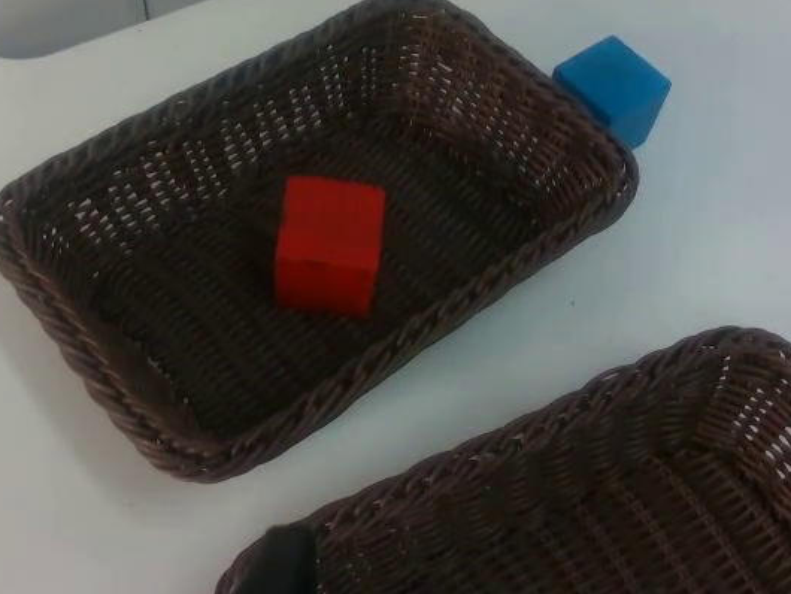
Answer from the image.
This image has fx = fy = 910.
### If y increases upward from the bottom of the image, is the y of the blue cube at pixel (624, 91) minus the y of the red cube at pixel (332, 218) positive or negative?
positive

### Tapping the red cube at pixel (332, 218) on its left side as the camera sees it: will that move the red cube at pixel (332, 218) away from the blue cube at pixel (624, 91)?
no

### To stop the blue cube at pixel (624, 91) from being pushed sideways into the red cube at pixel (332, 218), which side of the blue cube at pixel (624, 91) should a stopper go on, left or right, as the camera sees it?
left

